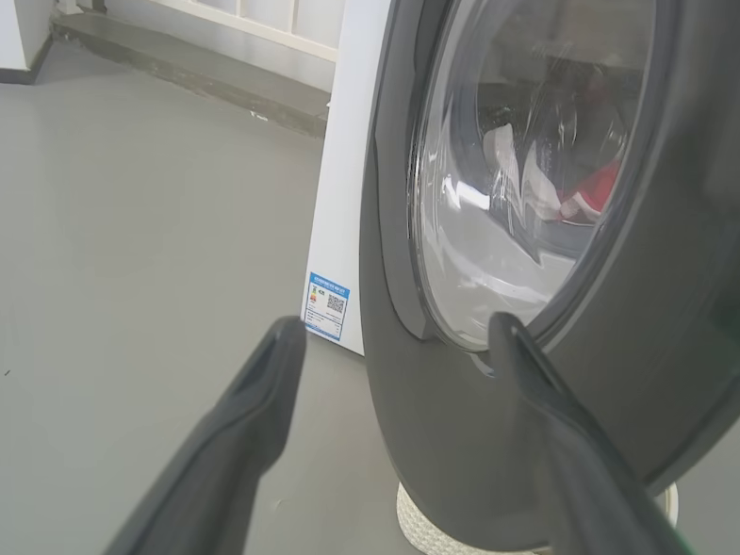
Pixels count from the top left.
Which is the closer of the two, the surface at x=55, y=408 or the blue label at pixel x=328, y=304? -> the surface at x=55, y=408
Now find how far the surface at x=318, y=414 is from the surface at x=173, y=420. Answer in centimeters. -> 17.5 cm
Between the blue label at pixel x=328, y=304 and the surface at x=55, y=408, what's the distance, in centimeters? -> 35.0 cm
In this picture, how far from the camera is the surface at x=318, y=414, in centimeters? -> 60.9 cm
